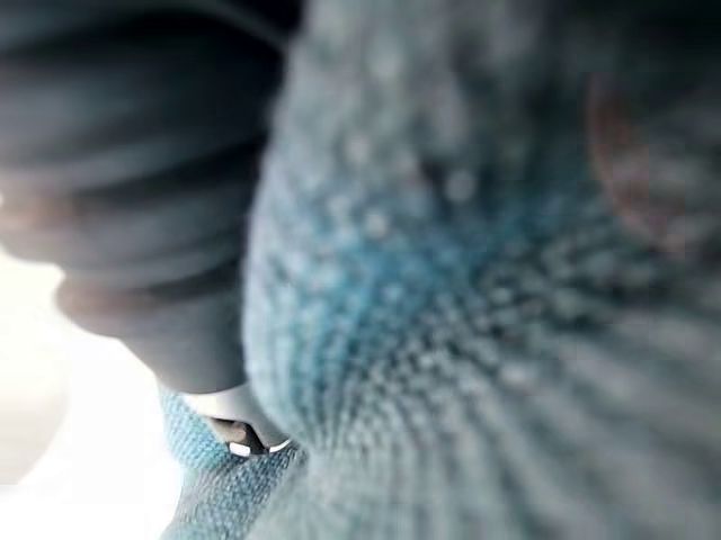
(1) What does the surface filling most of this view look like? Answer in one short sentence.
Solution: It looks like a soft, textured knit or woven fabric in blue and grey.
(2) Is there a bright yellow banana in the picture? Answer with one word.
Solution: No
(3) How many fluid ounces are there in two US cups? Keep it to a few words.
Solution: 16 fluid ounces
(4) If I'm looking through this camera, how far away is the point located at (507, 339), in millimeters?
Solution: 37
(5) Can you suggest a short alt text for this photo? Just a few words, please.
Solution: Blurry close-up of blue-grey textured fabric
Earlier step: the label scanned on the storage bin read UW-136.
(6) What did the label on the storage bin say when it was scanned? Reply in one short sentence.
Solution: The label on the storage bin read UW-136.
